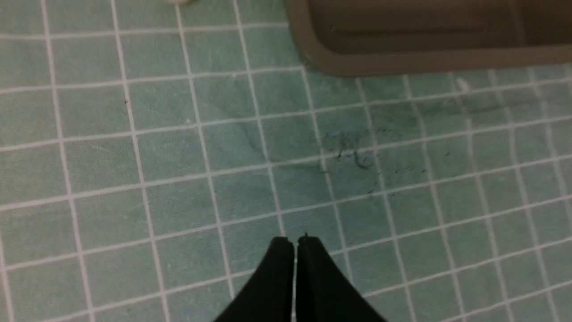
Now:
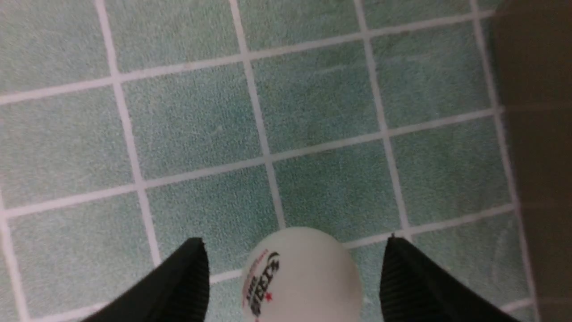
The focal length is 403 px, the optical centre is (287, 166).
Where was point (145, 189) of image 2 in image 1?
out of view
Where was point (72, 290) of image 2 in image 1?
out of view
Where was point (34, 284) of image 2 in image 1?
out of view
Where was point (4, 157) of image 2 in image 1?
out of view
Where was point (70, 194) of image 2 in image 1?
out of view
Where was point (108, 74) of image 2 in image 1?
out of view
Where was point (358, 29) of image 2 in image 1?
out of view
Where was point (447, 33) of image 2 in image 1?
out of view
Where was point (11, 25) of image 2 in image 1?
out of view
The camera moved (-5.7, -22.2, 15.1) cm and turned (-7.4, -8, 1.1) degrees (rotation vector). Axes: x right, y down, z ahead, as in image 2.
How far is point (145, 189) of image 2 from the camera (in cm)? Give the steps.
Same point in image 1: out of view, so can't triangulate
Depth ≈ 14.9 cm
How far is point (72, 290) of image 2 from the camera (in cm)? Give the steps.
Same point in image 1: out of view, so can't triangulate
Depth ≈ 14.4 cm
